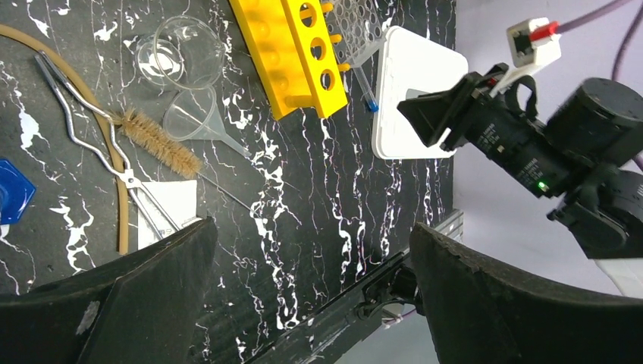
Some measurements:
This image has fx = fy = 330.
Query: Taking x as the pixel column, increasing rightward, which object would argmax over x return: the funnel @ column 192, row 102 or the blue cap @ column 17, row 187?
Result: the funnel
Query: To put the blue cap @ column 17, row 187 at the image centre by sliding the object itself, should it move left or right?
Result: right
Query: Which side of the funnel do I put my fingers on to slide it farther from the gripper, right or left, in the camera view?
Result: right
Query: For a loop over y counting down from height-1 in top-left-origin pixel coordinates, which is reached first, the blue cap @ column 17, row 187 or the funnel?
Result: the blue cap
